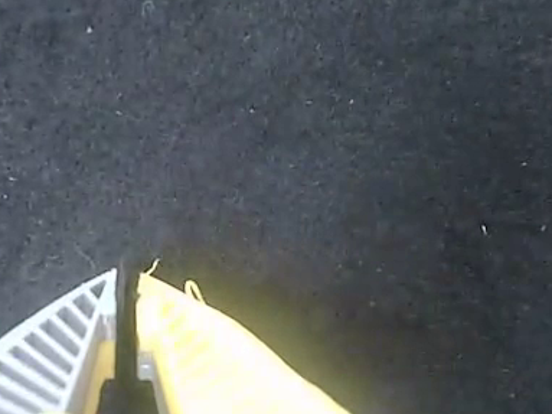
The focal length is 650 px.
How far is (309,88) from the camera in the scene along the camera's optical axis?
0.142 metres

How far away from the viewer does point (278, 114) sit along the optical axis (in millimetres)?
141

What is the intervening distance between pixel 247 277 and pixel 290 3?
0.060 m

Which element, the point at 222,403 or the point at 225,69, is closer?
the point at 222,403

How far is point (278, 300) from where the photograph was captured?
140 millimetres

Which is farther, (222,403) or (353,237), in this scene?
(353,237)

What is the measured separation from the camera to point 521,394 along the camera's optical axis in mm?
149

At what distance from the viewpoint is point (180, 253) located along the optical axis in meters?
0.136

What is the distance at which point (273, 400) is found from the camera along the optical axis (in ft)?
0.304

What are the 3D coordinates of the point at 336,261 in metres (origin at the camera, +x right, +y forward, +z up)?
(0.013, 0.143, -0.012)

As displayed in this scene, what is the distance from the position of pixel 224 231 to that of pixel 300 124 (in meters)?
0.028

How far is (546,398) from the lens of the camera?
150mm

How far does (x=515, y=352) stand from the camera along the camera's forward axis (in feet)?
0.489

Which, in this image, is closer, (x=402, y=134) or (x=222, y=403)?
(x=222, y=403)

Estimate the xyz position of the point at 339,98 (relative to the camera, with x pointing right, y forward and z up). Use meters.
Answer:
(0.014, 0.144, 0.023)

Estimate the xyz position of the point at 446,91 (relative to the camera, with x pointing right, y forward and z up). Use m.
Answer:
(0.037, 0.148, 0.025)

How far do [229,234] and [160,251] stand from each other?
0.015m

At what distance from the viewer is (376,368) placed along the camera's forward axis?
14.3cm

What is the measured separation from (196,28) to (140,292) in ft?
0.190
